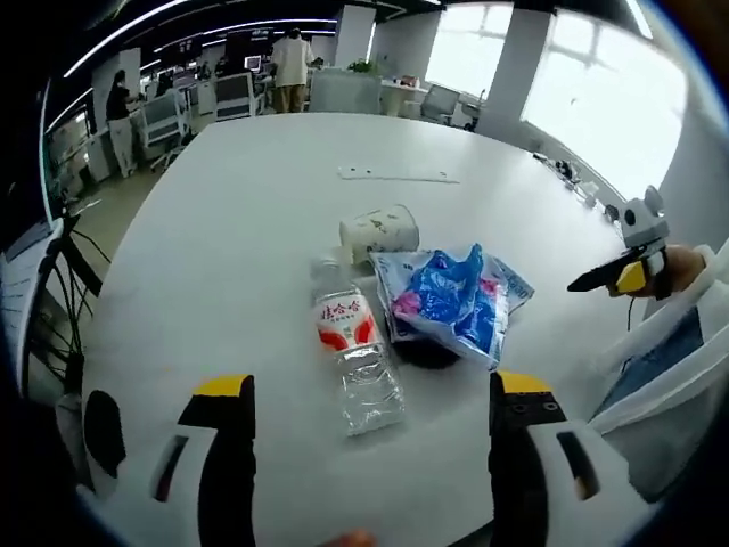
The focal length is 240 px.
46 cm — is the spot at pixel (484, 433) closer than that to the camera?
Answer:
yes
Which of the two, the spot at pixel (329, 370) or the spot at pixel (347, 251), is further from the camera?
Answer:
the spot at pixel (347, 251)
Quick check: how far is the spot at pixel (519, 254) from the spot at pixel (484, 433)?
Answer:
32.7 cm
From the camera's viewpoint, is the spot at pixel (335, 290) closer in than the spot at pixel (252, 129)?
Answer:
yes
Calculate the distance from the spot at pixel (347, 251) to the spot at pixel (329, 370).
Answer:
14.2 cm
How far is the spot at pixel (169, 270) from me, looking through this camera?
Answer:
24.0 cm
